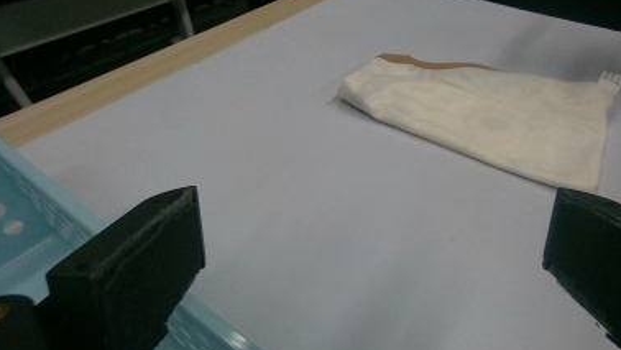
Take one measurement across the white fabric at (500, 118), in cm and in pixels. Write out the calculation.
Real size: about 24.0 cm
Endpoints: (338, 95), (605, 133)
Size in the image = sqrt((605 - 338)^2 + (133 - 95)^2) = 270 px
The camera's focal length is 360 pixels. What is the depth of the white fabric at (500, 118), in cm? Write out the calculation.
Depth = focal length * real size / size in the image = 360 * 24.0 / 270 = 32.0 cm
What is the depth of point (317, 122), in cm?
33.0
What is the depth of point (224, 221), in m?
0.25
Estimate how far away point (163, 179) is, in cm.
27.8
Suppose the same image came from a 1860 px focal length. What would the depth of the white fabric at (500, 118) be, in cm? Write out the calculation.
Depth = focal length * real size / size in the image = 1860 * 24.0 / 270 = 165.3 cm
